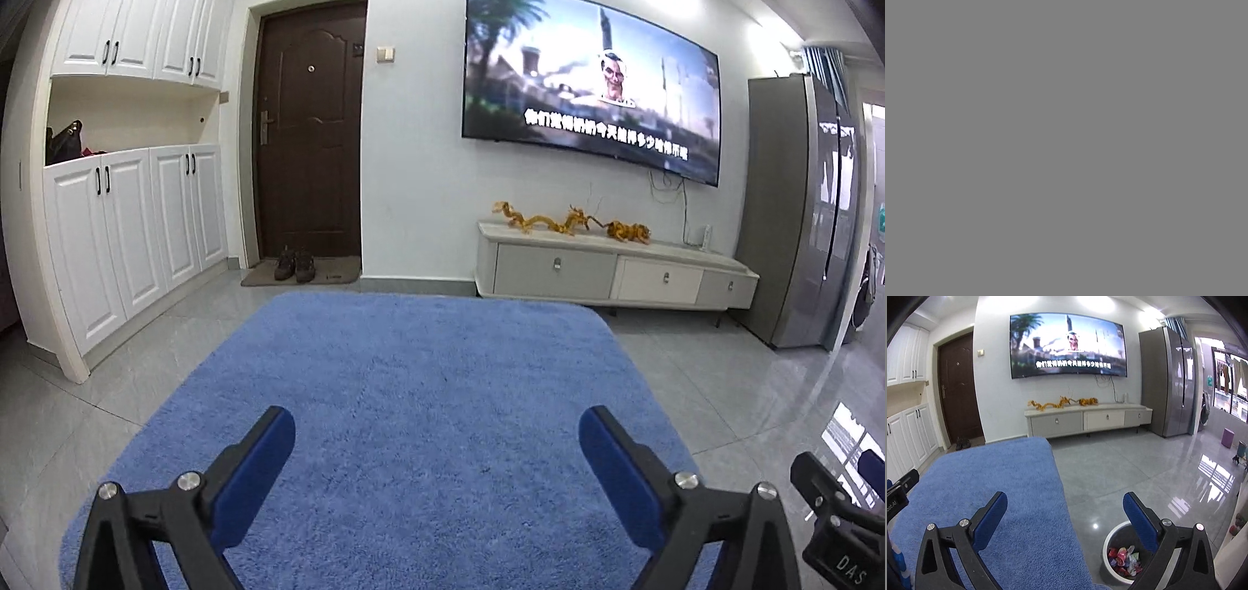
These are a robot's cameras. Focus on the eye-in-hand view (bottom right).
Let me know the depth of the grey fridge at (1169, 386). [meters] about 1.36 meters
Of the blue rug at (1013, 475) and the surface at (985, 492), which is a longer way from the camera? the blue rug at (1013, 475)
At what distance from the camera does the round white trash bin at (1109, 538) appear (meters)? about 0.37 meters
Compute the norm of the vector from the blue rug at (1013, 475) to the surface at (999, 359). [meters] about 1.54 meters
depth of the surface at (1096, 416) relative to the surface at (1031, 493), how much more
[meters] about 1.28 meters
Is the surface at (1133, 366) less than 3 meters away from where the picture was taken? Answer yes or no. yes
